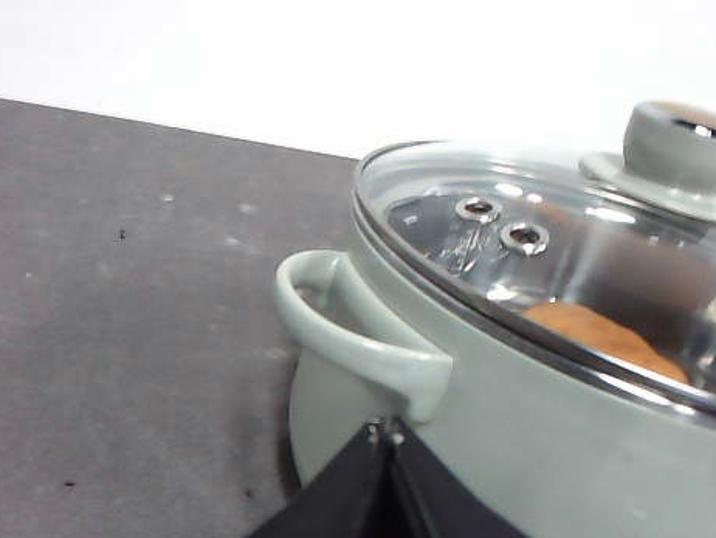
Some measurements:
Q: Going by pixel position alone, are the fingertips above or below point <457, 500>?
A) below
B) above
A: B) above
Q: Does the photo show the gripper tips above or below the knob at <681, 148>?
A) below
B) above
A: A) below
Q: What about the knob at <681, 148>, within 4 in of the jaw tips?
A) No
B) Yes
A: A) No
